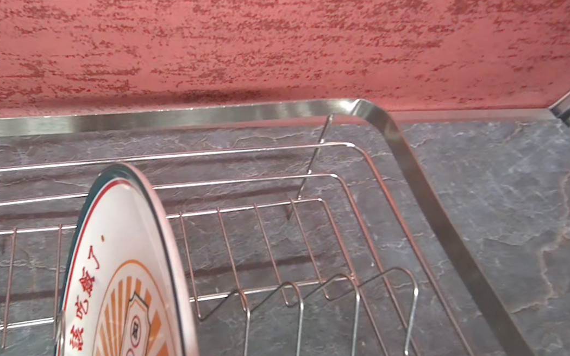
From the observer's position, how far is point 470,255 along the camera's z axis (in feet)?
0.711

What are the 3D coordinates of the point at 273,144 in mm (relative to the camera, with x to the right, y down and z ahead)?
(-15, -31, 370)

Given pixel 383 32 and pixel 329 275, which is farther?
pixel 383 32

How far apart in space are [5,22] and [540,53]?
524 millimetres

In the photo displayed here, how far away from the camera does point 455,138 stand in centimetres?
44.8

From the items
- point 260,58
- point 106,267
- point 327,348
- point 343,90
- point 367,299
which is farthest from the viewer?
point 343,90

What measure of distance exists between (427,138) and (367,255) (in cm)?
16.0

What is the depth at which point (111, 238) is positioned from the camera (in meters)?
0.162

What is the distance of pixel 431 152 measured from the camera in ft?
1.394

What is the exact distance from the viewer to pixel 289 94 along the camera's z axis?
1.313 ft

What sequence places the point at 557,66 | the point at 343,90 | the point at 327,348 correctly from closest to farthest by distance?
the point at 327,348, the point at 343,90, the point at 557,66

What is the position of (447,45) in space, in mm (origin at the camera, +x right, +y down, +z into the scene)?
(149, -121, 412)

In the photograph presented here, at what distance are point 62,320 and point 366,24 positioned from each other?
331 mm

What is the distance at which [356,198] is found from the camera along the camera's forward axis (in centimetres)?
36.4

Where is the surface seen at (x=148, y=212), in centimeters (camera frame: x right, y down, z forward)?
(-4.3, 1.0, 10.9)

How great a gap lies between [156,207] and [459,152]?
1.289 ft

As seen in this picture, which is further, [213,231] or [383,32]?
[383,32]

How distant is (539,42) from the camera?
1.491 ft

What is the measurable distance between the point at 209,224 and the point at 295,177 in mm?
97

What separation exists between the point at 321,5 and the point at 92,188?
24.3 cm

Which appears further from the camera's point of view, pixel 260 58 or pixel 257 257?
pixel 260 58

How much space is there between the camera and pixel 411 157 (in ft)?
0.801

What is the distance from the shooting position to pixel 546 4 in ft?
1.345
